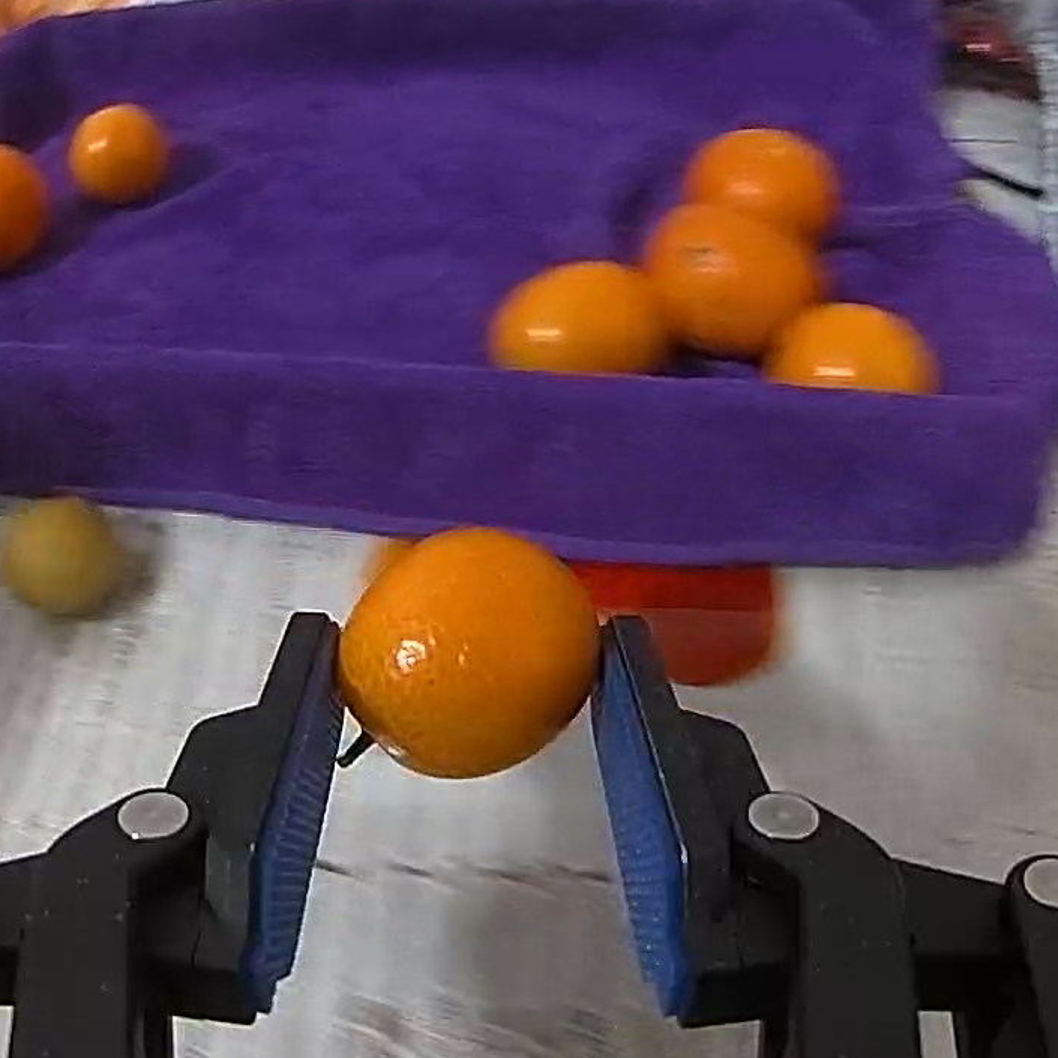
<question>Between the yellow-green fruit seen at <60, 562> and the orange seen at <468, 649>, which has the smaller pixel column number, counting from the image's left edge: the yellow-green fruit seen at <60, 562> or the orange seen at <468, 649>?</question>
<answer>The yellow-green fruit</answer>
<question>If the arm picks up objects in order from the right of the image to the left, which does it grab first, the yellow-green fruit seen at <60, 562> or the orange seen at <468, 649>?</question>
<answer>The orange</answer>
<question>After turning this image 90 degrees to the left, is the purple towel seen at <302, 236> in the bottom or top half?</question>
<answer>Bottom</answer>
<question>Turning the photo upside down by spinning it 180 degrees, on which side would the purple towel seen at <302, 236> appear, left or right?</question>
<answer>Right</answer>
